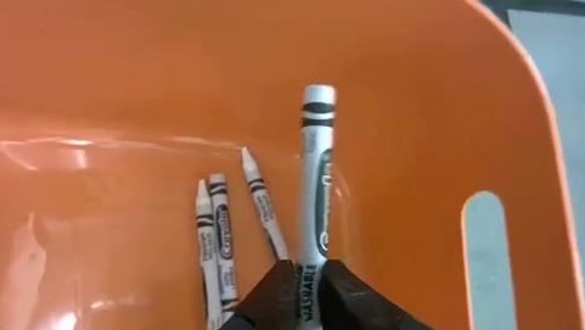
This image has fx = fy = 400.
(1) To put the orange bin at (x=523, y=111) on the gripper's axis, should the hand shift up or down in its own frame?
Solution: It's up.
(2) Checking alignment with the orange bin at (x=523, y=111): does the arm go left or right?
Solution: The orange bin at (x=523, y=111)? right.
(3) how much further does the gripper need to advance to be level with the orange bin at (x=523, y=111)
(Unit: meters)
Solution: The orange bin at (x=523, y=111): 0.045 m.
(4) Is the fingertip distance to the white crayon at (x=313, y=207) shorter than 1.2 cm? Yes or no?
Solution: no
